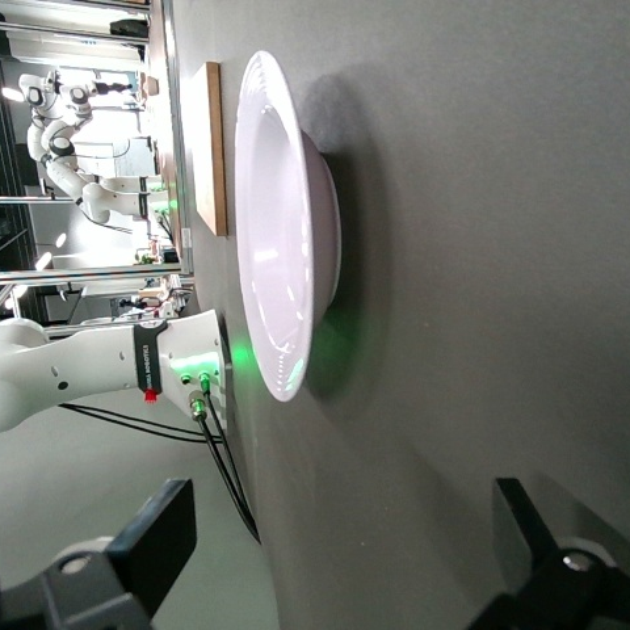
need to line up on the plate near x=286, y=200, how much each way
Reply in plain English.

Aligning the claw with the plate near x=286, y=200 in the gripper's own frame takes 4.5 centimeters to the left and 12.0 centimeters up.

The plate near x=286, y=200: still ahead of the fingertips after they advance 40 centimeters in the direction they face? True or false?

False

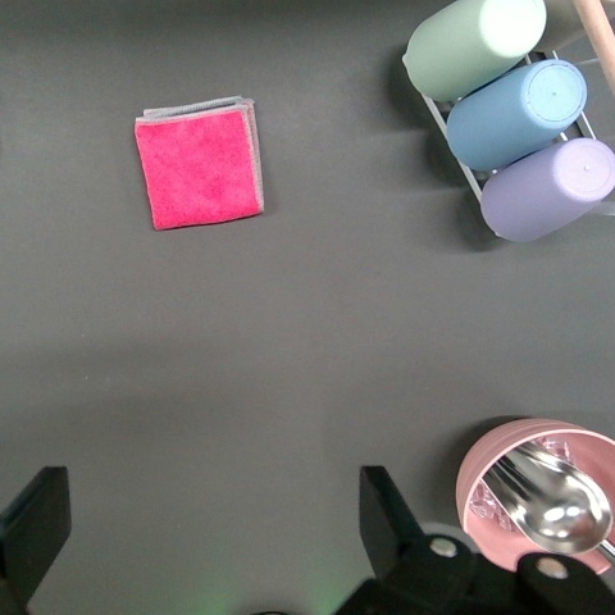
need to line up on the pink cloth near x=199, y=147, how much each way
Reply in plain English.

Aligning the claw with the pink cloth near x=199, y=147 in the gripper's own frame takes 2.6 centimeters to the left and 18.5 centimeters up.

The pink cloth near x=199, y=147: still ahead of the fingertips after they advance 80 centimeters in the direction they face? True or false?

False

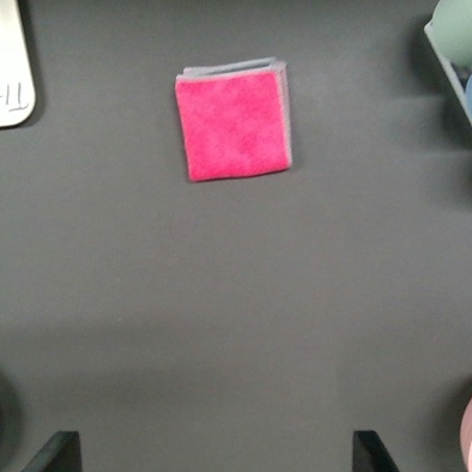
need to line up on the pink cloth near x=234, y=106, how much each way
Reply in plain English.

Aligning the claw with the pink cloth near x=234, y=106 in the gripper's own frame takes 0.8 centimeters to the right and 21.7 centimeters up.

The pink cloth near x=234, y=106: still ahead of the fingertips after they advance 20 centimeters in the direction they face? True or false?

True

